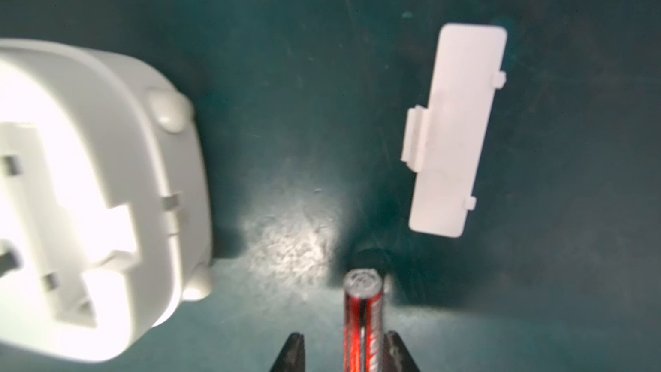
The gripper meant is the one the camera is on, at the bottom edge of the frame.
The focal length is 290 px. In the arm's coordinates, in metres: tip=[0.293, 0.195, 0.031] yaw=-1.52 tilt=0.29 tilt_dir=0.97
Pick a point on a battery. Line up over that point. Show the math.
Battery: at (363, 336)
Going straight down, the gripper lands at: (341, 332)
Error right in the picture: about 0.007 m
Error up in the picture: about 0.000 m
Picture right, in the arm's axes = (cos(yaw), sin(yaw)) = (cos(-1.52), sin(-1.52)) = (0.051, -0.999)
Picture up, in the arm's axes = (-sin(yaw), cos(yaw)) = (0.999, 0.051)
Move = error right * picture right + error up * picture up = 0.007 * (0.051, -0.999) + 0.000 * (0.999, 0.051) = (0.000, -0.007) m
Target = tip + move = (0.293, 0.195) + (0.000, -0.007) = (0.293, 0.188) m
Length of the move = sqrt(0.000^2 + (-0.007)^2) = 0.007 m
Lined up to begin with (within 0.02 m)? 0.007 < 0.02, so yes
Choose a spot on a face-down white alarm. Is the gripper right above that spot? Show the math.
Face-down white alarm: at (50, 202)
Going straight down, the gripper lands at: (341, 332)
Error right in the picture: about -0.077 m
Error up in the picture: about 0.049 m
Picture right, in the arm's axes = (cos(yaw), sin(yaw)) = (cos(-1.52), sin(-1.52)) = (0.051, -0.999)
Picture up, in the arm's axes = (-sin(yaw), cos(yaw)) = (0.999, 0.051)
Move = error right * picture right + error up * picture up = -0.077 * (0.051, -0.999) + 0.049 * (0.999, 0.051) = (0.045, 0.079) m
Target = tip + move = (0.293, 0.195) + (0.045, 0.079) = (0.338, 0.274) m
Length of the move = sqrt(0.045^2 + 0.079^2) = 0.091 m
Lined up (within 0.02 m)? 0.091 >= 0.02, so no
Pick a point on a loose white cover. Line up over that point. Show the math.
Loose white cover: at (452, 136)
Going straight down, the gripper lands at: (341, 332)
Error right in the picture: about 0.031 m
Error up in the picture: about 0.064 m
Picture right, in the arm's axes = (cos(yaw), sin(yaw)) = (cos(-1.52), sin(-1.52)) = (0.051, -0.999)
Picture up, in the arm's axes = (-sin(yaw), cos(yaw)) = (0.999, 0.051)
Move = error right * picture right + error up * picture up = 0.031 * (0.051, -0.999) + 0.064 * (0.999, 0.051) = (0.066, -0.028) m
Target = tip + move = (0.293, 0.195) + (0.066, -0.028) = (0.359, 0.167) m
Length of the move = sqrt(0.066^2 + (-0.028)^2) = 0.072 m
Lined up to begin with (within 0.02 m)? 0.072 >= 0.02, so no
